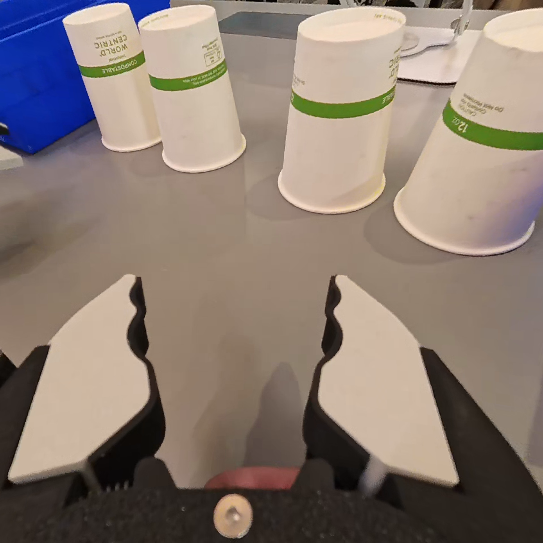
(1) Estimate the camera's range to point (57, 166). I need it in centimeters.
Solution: 33.9 centimeters
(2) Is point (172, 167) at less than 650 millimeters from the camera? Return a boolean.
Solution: True
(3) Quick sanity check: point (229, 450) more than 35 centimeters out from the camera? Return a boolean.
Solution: False
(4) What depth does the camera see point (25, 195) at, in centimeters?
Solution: 30.5 centimeters
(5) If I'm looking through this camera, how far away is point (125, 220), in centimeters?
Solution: 27.1 centimeters
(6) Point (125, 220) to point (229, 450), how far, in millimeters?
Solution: 212 millimeters
